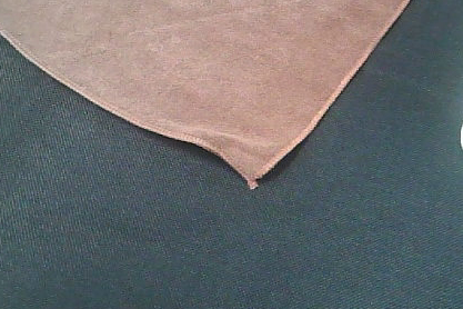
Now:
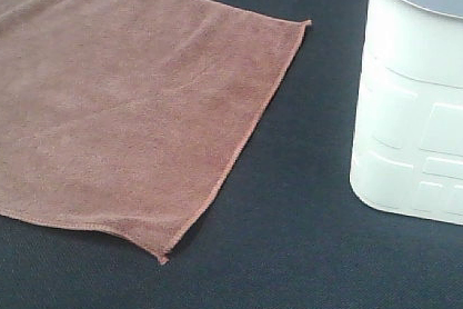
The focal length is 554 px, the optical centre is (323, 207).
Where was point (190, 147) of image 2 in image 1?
[297, 69]
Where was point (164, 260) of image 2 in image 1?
[254, 185]
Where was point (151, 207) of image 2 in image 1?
[249, 127]
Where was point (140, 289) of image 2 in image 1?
[227, 210]
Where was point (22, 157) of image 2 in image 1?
[132, 52]
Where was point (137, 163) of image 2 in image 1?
[241, 78]
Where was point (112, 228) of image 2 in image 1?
[209, 143]
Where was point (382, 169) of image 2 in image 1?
out of view
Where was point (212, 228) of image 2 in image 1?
[306, 160]
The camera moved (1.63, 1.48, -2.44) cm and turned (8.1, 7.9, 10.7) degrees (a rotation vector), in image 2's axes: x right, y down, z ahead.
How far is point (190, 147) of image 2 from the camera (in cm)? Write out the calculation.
Same point in image 1: (297, 69)
Lens distortion: small
Corrected for the turn = (297, 69) rotated by (-8.1, -7.9, -10.7) degrees = (203, 162)
Parallax in y = 162 - 147 = 15 px
Pixels from centre = 162 - 207 = -45 px
Depth = (focal length · move down - pixels from centre · move ahead) / parallax = (554 · 1.48 - (-45) · (-2.44)) / 15 = (819.92 - 109.8) / 15 = 710.12 / 15 = 47.3 cm
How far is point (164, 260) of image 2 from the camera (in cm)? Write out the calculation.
Same point in image 1: (254, 185)
Lens distortion: small
Corrected for the turn = (254, 185) rotated by (-8.1, -7.9, -10.7) degrees = (179, 285)
Parallax in y = 285 - 260 = 25 px
Pixels from centre = 285 - 207 = 78 px
Depth = (focal length · move down - pixels from centre · move ahead) / parallax = (554 · 1.48 - 78 · (-2.44)) / 25 = (819.92 - (-190.32)) / 25 = 1010.24 / 25 = 40.4 cm
